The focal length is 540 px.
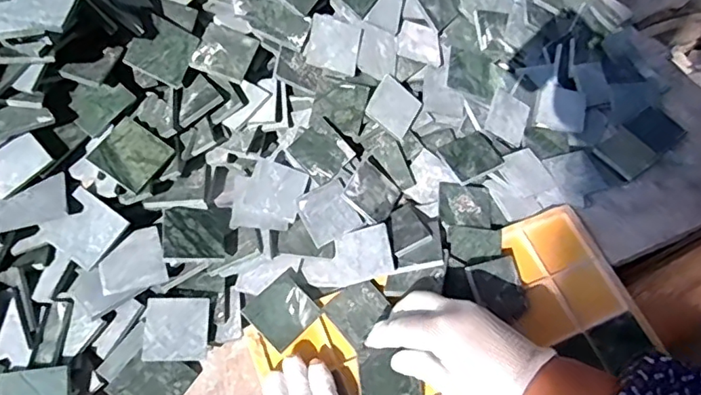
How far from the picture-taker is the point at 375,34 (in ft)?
1.783

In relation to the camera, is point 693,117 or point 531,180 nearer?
point 531,180

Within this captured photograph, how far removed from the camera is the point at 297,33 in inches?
20.05

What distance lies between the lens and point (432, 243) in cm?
47.2

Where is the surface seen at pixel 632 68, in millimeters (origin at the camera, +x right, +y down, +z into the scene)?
(338, -154, 650)

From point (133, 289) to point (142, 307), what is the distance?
18mm

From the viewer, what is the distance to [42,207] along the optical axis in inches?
16.41

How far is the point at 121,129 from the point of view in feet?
1.479

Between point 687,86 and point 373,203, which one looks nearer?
point 373,203

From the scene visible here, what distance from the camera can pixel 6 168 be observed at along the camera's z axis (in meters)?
0.418

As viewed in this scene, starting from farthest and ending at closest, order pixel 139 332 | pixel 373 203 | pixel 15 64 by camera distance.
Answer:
1. pixel 373 203
2. pixel 139 332
3. pixel 15 64

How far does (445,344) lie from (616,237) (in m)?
0.249

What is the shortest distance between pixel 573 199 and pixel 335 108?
9.91 inches

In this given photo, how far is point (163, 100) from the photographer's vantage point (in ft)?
1.551

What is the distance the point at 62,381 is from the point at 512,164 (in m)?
0.436

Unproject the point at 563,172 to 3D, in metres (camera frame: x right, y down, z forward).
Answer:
(0.215, -0.025, 0.548)

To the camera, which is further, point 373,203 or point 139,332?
point 373,203

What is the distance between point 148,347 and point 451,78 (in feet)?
1.276

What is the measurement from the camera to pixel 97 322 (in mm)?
425

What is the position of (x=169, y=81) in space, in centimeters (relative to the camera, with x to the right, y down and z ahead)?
(-15.9, -10.2, 47.5)

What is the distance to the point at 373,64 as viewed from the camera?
544 millimetres

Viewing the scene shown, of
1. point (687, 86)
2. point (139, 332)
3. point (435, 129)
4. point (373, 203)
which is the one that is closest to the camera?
point (139, 332)
